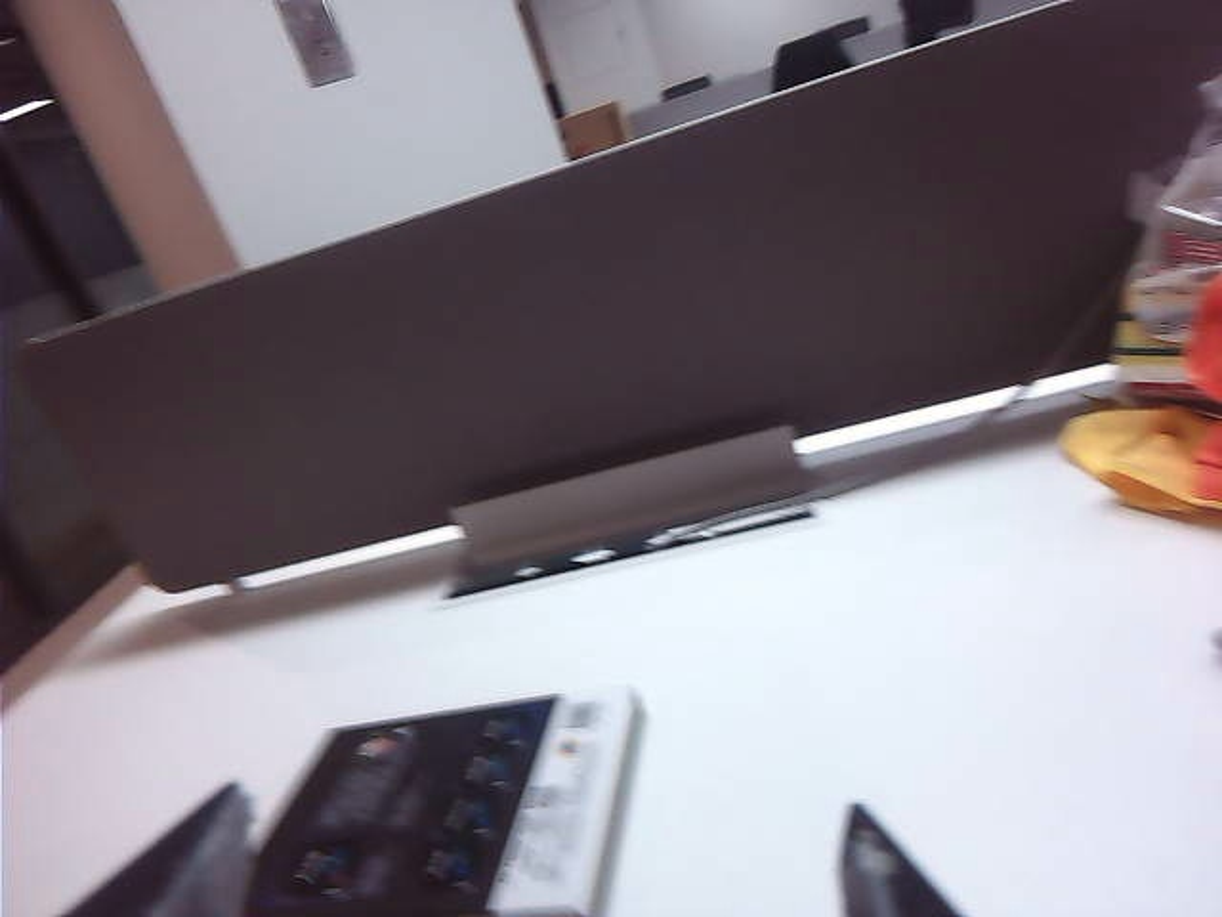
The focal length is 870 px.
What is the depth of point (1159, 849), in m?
0.398
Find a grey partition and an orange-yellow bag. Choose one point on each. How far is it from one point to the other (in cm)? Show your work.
Grey partition: pixel (575, 344), depth ≈ 84.6 cm
Orange-yellow bag: pixel (1156, 449), depth ≈ 67.0 cm
Difference in the image plane ≈ 46.7 cm
Depth difference = 84.6 − 67.0 = 17.6 cm
Straight-line distance = √(difference in the image plane² + depth difference²) = √(46.7² + 17.6²) = 49.9 cm
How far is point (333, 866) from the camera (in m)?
0.525
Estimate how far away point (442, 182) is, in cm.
178.8
